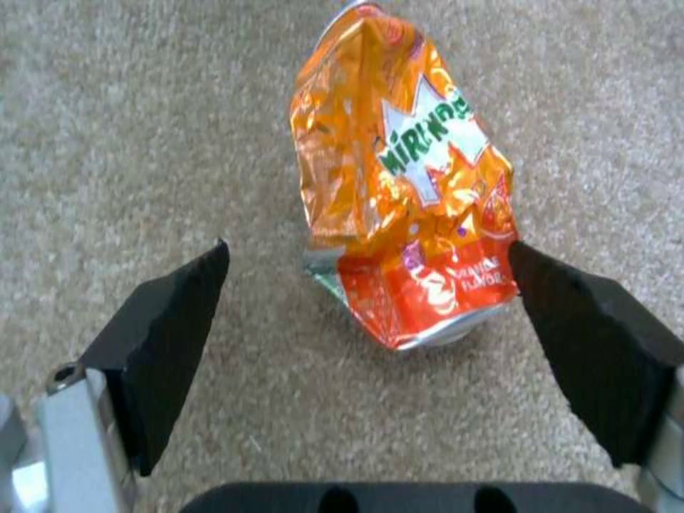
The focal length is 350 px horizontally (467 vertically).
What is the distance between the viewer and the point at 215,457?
0.393 ft

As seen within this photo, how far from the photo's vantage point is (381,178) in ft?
0.388

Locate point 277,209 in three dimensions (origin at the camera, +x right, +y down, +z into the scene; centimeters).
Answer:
(-2.7, -1.5, 14.7)

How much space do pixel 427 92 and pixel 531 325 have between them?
0.297ft

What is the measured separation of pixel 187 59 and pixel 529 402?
0.189 metres

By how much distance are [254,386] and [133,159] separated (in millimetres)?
85

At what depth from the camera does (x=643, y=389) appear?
74 mm

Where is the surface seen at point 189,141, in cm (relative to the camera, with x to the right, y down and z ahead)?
(-6.5, -3.6, 14.8)

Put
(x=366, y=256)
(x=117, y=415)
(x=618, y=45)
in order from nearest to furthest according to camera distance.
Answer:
(x=117, y=415) → (x=366, y=256) → (x=618, y=45)

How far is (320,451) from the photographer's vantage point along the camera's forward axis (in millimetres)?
127

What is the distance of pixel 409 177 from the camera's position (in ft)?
0.397

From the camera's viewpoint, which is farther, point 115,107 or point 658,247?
point 658,247

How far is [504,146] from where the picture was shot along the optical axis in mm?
182

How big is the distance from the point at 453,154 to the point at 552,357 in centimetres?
6.0

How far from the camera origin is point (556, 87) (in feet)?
0.666

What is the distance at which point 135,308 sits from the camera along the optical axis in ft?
0.276

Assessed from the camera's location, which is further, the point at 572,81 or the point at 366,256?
the point at 572,81

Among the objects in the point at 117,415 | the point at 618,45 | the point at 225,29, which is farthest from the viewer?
the point at 618,45

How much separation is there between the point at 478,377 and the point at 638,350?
0.074 m

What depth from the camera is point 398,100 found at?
128 mm

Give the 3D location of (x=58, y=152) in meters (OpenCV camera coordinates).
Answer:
(-0.111, -0.030, 0.136)

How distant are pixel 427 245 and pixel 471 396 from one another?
0.055 metres

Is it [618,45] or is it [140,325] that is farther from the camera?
[618,45]
